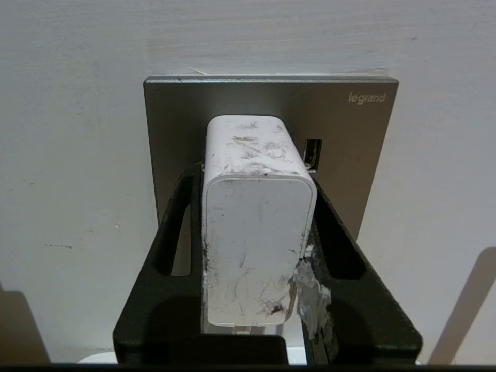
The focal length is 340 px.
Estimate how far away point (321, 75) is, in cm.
12.2
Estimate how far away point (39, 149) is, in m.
0.14
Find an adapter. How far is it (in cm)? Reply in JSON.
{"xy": [258, 248], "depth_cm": 9.8}
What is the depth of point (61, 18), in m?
0.11
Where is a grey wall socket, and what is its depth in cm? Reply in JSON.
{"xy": [350, 135], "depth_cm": 12.4}
